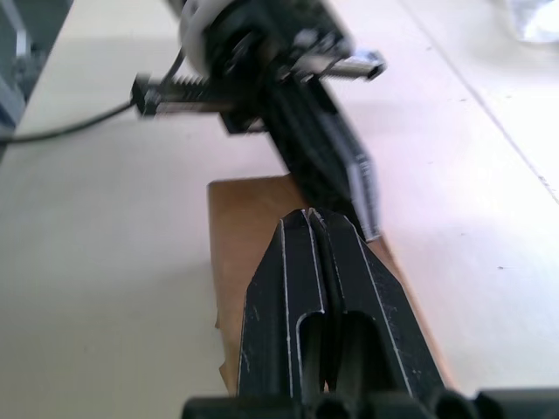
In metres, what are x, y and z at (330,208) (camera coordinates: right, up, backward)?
(0.018, 0.000, -0.127)

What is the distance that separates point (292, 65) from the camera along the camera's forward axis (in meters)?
0.127

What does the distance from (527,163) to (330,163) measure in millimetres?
213

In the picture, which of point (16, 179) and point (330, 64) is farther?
point (16, 179)

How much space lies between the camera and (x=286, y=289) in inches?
2.52

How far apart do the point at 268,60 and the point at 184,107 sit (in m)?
0.036

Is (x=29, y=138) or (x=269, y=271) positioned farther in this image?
(x=29, y=138)

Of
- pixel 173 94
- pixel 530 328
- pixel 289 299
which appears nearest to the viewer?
pixel 289 299

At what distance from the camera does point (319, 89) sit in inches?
5.39

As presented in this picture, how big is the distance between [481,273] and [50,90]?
31.8 cm

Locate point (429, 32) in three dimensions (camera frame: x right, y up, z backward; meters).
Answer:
(0.158, 0.189, -0.360)

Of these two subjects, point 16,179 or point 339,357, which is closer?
point 339,357

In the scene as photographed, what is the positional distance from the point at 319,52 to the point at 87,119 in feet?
0.609

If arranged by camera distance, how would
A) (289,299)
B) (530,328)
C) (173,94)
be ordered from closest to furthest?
(289,299) → (173,94) → (530,328)

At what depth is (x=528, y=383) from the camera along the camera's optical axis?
0.537 ft

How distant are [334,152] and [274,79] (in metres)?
0.038

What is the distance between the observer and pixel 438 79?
311 millimetres

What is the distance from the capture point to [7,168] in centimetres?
21.0

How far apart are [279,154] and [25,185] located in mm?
167

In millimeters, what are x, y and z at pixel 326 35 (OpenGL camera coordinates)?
(16, 63, -122)

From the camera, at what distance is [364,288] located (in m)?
0.064

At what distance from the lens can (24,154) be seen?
217 millimetres
